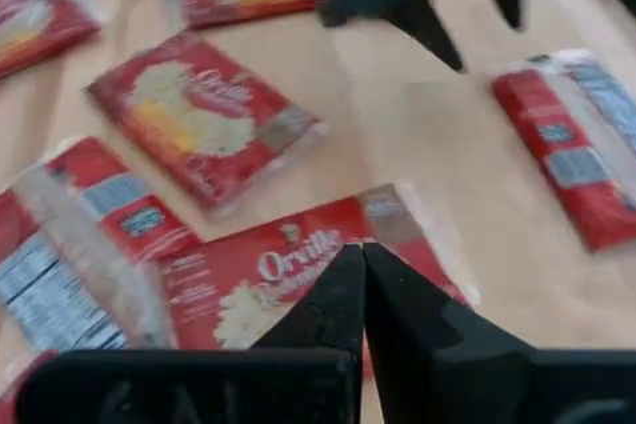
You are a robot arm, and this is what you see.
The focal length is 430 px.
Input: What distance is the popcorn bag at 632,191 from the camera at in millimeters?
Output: 290mm
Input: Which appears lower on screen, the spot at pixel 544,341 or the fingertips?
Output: The spot at pixel 544,341
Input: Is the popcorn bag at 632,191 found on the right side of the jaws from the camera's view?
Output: Yes
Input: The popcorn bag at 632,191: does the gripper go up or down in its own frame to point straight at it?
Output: Down
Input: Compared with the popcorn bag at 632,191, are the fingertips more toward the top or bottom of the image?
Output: Bottom
